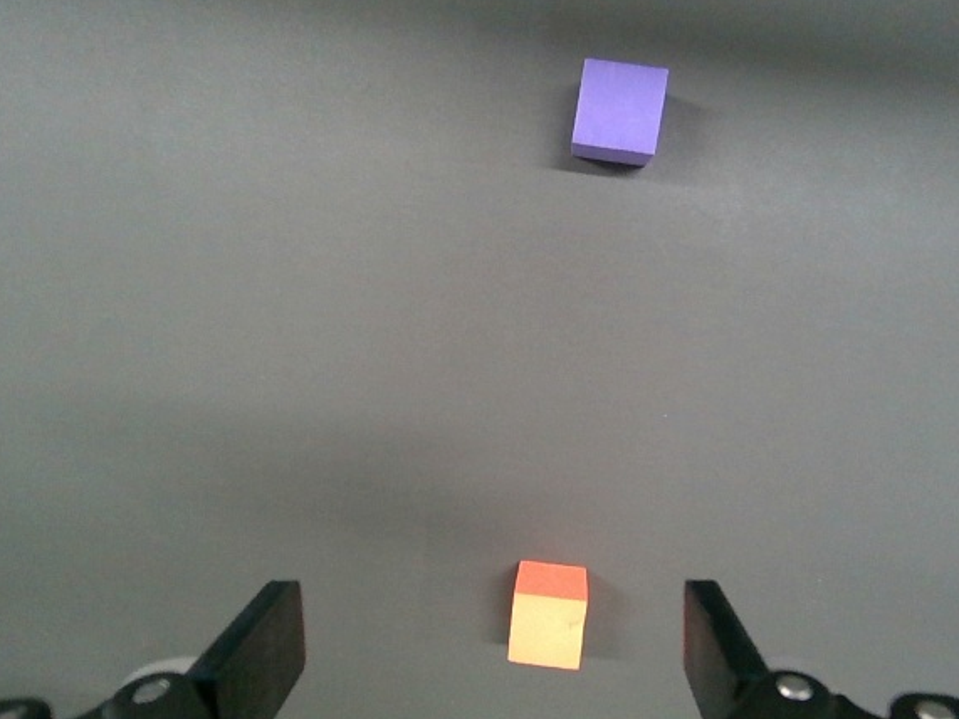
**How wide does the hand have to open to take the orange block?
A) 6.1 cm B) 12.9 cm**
A

